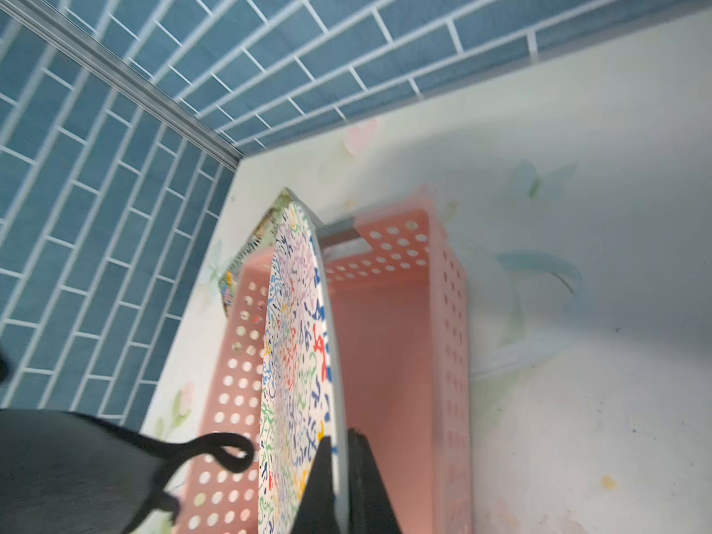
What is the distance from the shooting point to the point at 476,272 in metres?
0.26

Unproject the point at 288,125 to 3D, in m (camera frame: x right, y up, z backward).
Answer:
(-0.117, 0.225, -0.513)

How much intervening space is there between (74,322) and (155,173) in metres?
0.28

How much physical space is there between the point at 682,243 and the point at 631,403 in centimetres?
9.5

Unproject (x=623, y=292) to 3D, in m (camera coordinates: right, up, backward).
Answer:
(0.166, -0.015, -0.199)

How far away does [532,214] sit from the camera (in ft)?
0.81

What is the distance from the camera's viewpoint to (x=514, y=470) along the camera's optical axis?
196 mm

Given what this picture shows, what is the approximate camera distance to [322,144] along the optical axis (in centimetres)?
46.6

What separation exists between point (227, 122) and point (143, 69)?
142mm

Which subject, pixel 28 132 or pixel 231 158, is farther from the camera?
pixel 231 158

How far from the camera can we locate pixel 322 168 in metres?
0.44

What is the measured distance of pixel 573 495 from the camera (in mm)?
178

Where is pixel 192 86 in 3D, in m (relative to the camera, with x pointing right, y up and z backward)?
(-0.272, 0.278, -0.486)

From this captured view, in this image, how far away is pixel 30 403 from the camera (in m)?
0.42

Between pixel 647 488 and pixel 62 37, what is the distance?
76.9cm

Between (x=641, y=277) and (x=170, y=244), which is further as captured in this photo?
(x=170, y=244)

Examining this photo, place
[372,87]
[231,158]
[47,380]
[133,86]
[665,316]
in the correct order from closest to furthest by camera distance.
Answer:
1. [665,316]
2. [372,87]
3. [47,380]
4. [133,86]
5. [231,158]

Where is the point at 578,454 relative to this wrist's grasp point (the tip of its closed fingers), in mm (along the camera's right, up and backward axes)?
(136, -50, -90)

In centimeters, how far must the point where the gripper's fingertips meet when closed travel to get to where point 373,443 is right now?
17.4

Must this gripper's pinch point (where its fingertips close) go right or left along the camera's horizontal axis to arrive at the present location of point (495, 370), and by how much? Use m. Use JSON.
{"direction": "right", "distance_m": 0.106}

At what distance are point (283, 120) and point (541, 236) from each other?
0.43m

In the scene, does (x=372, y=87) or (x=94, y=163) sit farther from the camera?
(x=94, y=163)

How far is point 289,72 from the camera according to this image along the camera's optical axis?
41.4 cm

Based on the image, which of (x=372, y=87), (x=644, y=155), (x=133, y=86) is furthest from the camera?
(x=133, y=86)

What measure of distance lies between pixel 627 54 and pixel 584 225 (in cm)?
13.9

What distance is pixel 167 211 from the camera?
1.842ft

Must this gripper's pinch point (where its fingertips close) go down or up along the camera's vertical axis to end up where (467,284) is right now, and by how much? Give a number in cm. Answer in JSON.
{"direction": "up", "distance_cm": 4.0}
